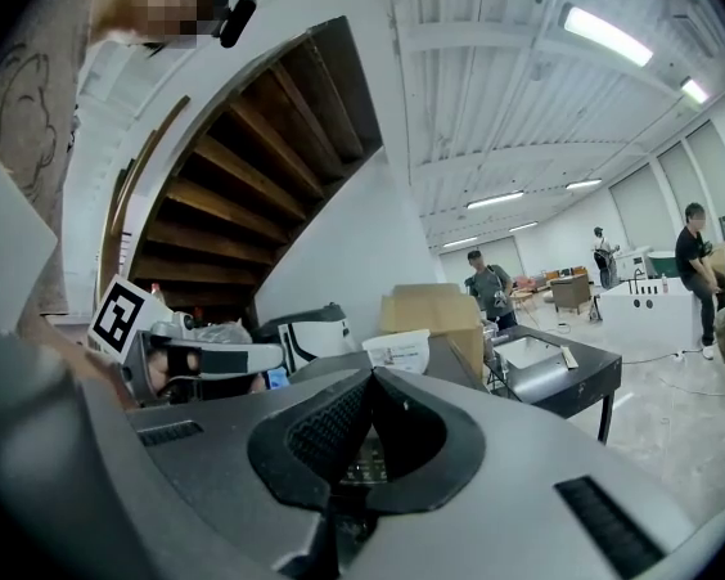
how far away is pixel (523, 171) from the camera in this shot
It's about 2.45 m away.

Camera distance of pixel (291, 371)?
Approximately 1.25 m.

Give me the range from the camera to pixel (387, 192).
1.73 m from the camera.

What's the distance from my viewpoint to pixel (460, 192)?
Depth: 3.16 m.

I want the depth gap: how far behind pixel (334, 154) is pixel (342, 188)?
Depth difference is 0.30 m.

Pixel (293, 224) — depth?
The camera is 1.79 m from pixel (293, 224).

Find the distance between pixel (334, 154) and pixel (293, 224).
Somewhere around 0.76 m.

